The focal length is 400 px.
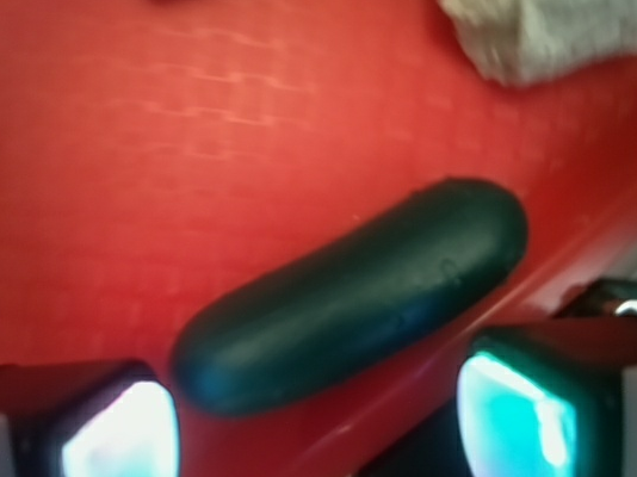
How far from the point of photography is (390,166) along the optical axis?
0.090 meters

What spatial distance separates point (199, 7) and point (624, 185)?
99mm

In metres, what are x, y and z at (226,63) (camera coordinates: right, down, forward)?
(-0.020, -0.038, 0.085)

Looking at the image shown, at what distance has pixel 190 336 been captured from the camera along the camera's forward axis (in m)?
0.075

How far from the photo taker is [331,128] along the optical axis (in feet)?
0.288

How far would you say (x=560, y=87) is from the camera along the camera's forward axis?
0.091m

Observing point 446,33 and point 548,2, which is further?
point 446,33

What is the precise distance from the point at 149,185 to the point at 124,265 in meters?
0.019

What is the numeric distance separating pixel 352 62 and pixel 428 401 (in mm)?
74

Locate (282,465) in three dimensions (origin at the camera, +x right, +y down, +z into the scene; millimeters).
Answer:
(-8, 47, 79)

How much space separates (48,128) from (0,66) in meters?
0.018

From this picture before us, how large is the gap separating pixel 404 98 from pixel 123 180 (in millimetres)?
65

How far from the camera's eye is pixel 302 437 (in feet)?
0.267

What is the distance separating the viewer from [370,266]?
0.072 m

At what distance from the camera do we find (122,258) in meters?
0.087

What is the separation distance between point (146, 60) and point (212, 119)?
0.019 metres

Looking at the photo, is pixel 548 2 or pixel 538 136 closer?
pixel 548 2

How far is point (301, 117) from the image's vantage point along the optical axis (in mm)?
87

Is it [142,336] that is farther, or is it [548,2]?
[142,336]

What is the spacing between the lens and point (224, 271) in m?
0.089

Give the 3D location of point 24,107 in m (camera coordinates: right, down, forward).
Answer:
(-0.064, -0.029, 0.082)
